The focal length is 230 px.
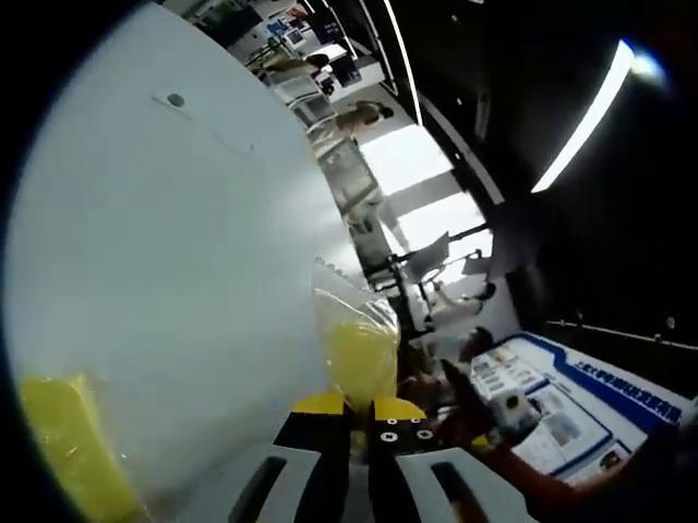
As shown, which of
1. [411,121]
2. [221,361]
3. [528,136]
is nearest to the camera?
[221,361]

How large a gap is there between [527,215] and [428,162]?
14.017 ft

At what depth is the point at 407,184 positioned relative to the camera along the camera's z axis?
169.83 inches

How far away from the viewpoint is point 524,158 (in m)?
2.06

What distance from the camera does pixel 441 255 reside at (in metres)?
0.96

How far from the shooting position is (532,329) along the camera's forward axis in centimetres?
306.9

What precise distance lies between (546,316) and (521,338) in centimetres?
54.7

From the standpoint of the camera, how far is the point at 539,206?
1.997 ft

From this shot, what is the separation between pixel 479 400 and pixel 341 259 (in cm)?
48.9

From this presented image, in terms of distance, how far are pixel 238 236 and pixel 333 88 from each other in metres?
3.15

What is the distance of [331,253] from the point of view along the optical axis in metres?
0.58

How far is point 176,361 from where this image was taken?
5.28 inches

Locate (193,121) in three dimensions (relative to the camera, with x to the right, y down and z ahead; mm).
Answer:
(-261, -250, 222)

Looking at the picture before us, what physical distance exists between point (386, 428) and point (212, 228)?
0.887 feet

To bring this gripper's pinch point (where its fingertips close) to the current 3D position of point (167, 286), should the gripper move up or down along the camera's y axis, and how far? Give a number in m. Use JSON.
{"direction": "up", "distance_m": 0.046}

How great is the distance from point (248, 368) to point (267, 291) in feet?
0.38

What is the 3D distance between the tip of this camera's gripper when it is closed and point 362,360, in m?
0.02

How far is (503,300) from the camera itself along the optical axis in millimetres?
3425

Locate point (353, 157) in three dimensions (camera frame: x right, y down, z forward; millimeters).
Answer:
(-39, -732, 1233)

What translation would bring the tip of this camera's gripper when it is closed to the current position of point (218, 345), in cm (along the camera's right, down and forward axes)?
(-13.3, 1.2, 6.0)

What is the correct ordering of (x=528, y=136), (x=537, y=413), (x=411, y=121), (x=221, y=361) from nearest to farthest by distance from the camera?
(x=221, y=361), (x=537, y=413), (x=528, y=136), (x=411, y=121)

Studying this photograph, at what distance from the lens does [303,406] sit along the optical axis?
0.09m

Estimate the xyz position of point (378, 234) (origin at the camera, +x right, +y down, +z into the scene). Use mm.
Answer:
(178, -443, 2193)

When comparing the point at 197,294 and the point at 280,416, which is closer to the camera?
the point at 197,294

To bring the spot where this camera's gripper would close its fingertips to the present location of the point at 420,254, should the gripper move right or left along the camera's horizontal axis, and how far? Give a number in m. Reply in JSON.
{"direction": "right", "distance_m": 0.227}

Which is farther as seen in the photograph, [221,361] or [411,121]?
[411,121]

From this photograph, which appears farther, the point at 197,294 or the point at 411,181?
the point at 411,181
